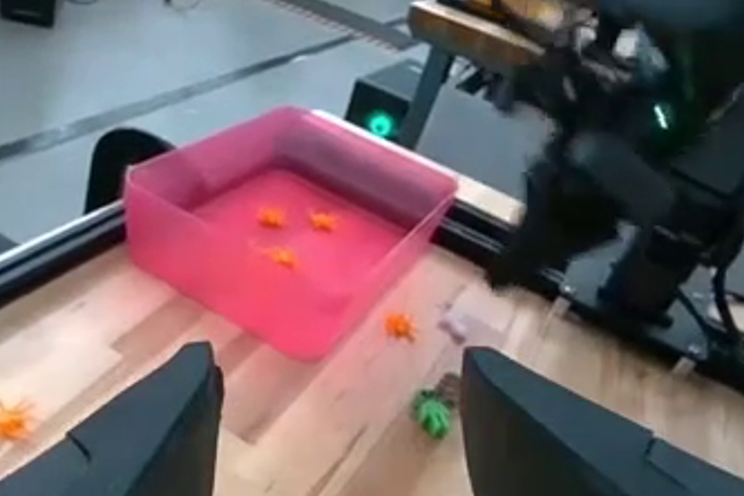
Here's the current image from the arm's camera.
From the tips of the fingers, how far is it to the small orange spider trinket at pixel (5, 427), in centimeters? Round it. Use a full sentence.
Measured at the fingertips, my distance to the small orange spider trinket at pixel (5, 427) is 33cm.

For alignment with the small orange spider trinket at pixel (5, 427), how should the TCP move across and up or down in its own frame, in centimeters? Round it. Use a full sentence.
To line the gripper up with the small orange spider trinket at pixel (5, 427) in its own frame, it should move 16cm left and 16cm down.

